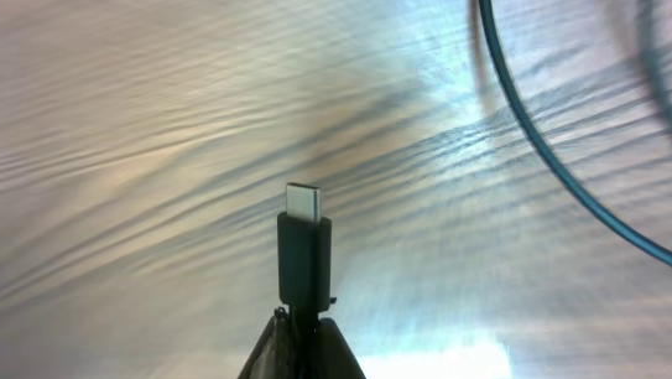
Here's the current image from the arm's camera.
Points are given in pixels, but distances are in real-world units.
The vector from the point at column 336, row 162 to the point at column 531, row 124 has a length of 87 mm.
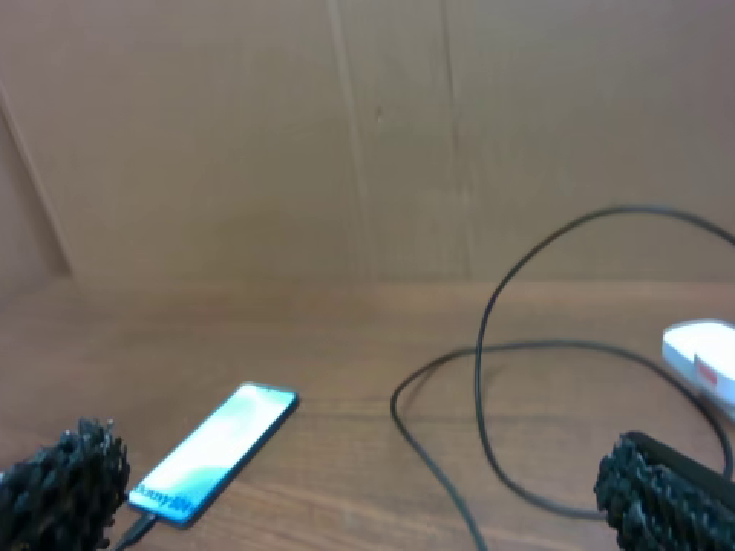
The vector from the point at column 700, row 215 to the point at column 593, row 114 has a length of 163 mm.
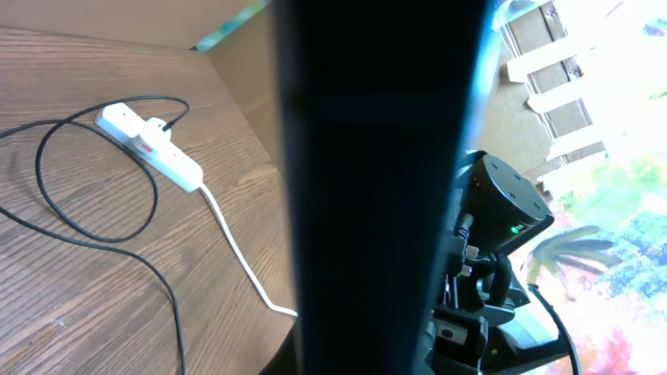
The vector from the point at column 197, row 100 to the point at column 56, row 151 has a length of 417 mm.
